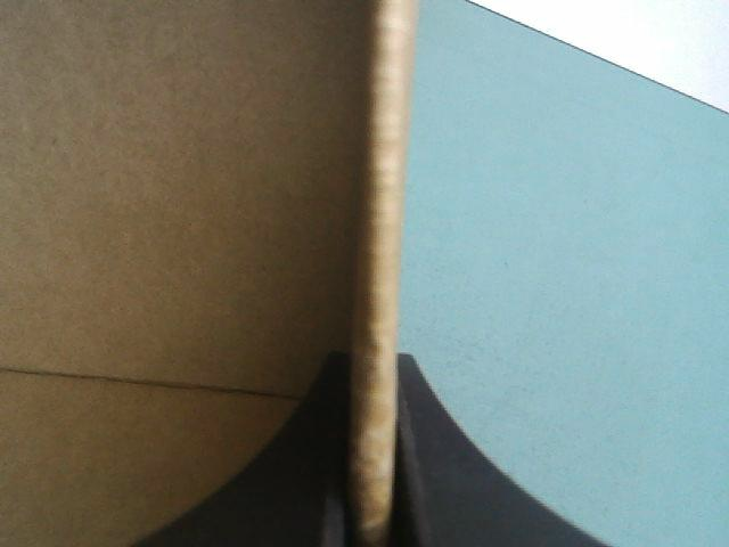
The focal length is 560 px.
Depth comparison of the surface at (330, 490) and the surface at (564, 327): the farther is the surface at (564, 327).
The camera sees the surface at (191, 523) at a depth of 0.063 meters.
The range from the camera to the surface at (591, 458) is 0.379 meters.
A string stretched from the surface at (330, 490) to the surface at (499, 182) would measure 0.387 meters.
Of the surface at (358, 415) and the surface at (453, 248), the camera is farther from the surface at (453, 248).
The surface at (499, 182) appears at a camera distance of 0.434 meters.
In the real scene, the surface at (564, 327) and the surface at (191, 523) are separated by 0.381 meters, point to point.
